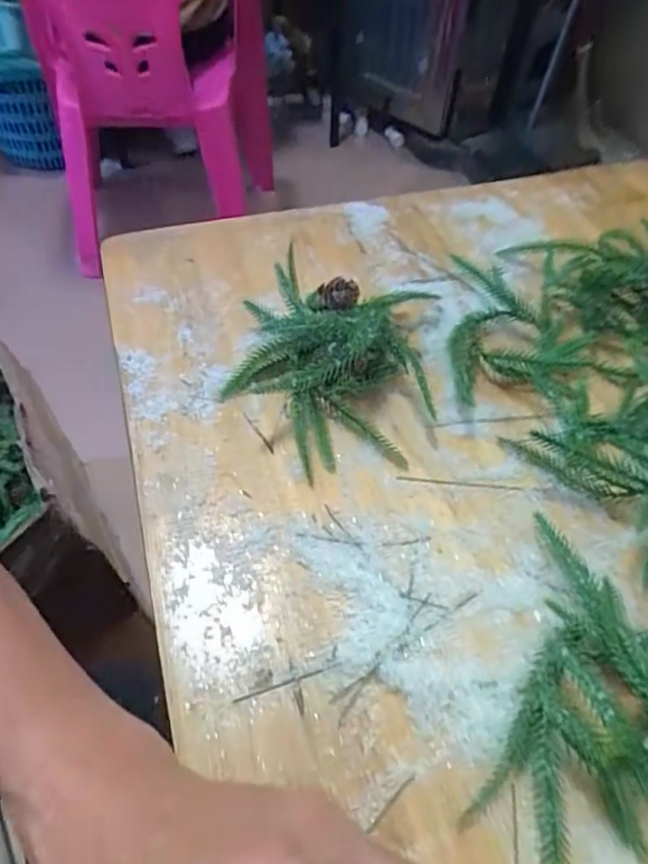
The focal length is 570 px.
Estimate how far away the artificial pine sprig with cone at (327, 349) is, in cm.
35.1
